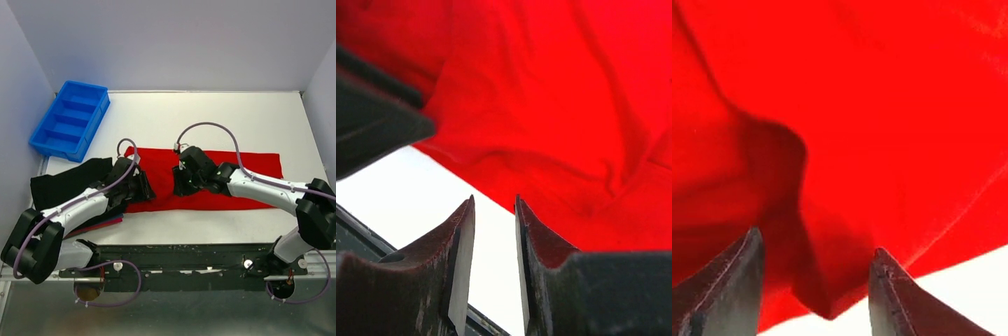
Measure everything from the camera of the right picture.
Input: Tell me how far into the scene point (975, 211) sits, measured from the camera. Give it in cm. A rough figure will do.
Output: 22
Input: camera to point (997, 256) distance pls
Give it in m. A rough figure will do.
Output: 0.25
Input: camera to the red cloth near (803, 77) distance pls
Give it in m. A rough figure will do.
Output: 0.15
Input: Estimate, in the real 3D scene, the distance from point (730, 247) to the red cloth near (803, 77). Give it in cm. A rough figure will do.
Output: 6
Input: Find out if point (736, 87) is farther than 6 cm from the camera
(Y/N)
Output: Y
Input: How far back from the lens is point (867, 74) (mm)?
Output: 162
